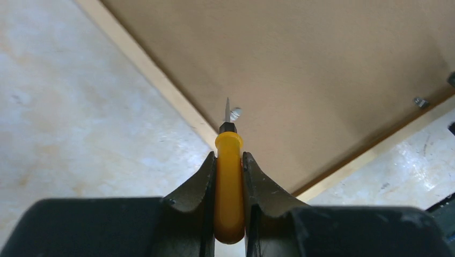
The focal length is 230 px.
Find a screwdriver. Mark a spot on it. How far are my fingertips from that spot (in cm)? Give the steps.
Where the fingertips would meet: pixel (231, 158), depth: about 14.9 cm
Screwdriver: pixel (229, 214), depth: about 10.0 cm
Ahead = object depth - fingertip depth = 10.0 - 14.9 = -4.9 cm
Right of the fingertips: about -0.1 cm
Down from the fingertips: about 1.8 cm
Total distance = sqrt(ahead^2 + right^2 + down^2) = sqrt((-4.9)^2 + (-0.1)^2 + 1.8^2) = 5.2 cm
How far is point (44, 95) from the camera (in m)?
0.231
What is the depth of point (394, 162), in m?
0.287
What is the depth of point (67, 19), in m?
0.208
